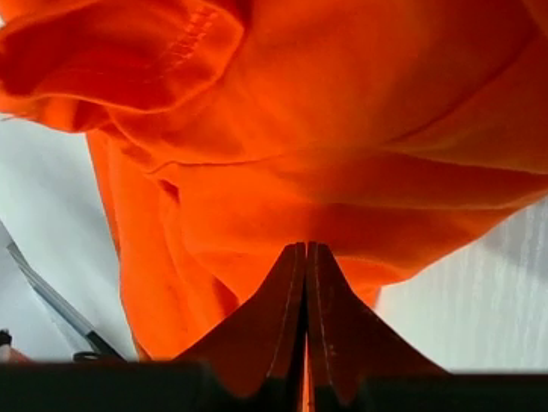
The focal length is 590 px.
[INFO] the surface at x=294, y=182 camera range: 14.6cm
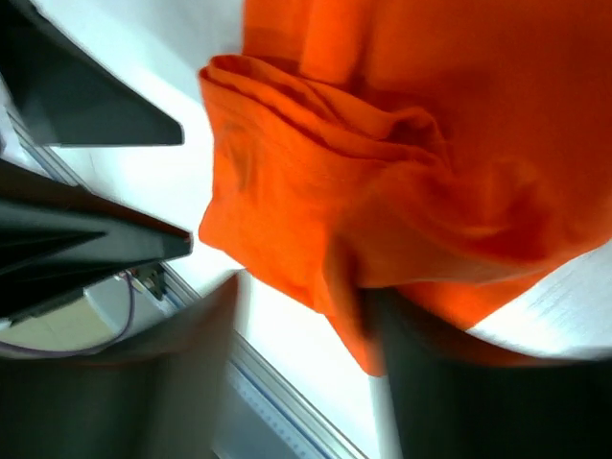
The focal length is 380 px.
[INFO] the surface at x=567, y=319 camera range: 16.2cm
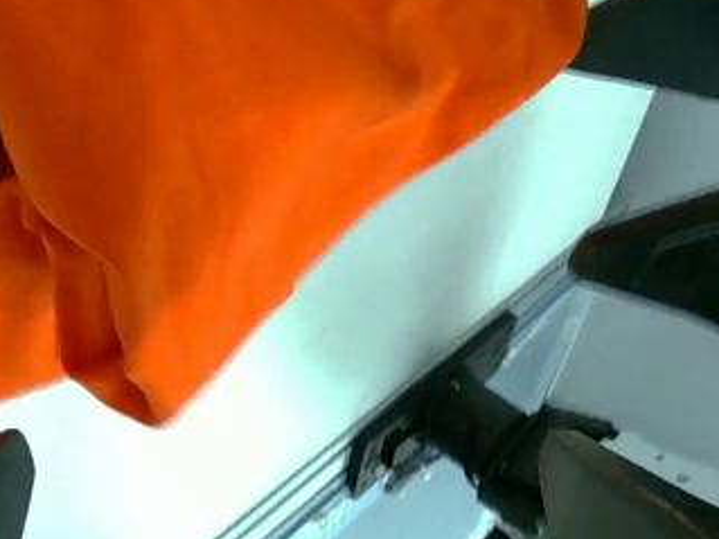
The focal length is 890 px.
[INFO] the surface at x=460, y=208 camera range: 54.2cm
